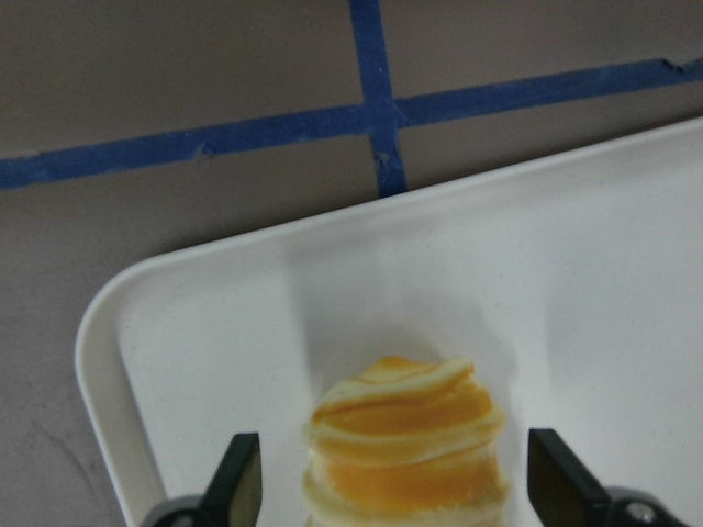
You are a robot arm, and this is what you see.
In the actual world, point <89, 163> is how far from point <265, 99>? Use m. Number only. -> 0.061
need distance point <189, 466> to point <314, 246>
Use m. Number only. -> 0.089
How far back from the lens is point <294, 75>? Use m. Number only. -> 0.169
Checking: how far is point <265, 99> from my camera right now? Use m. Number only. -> 0.169
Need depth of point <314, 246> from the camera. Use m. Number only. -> 0.168
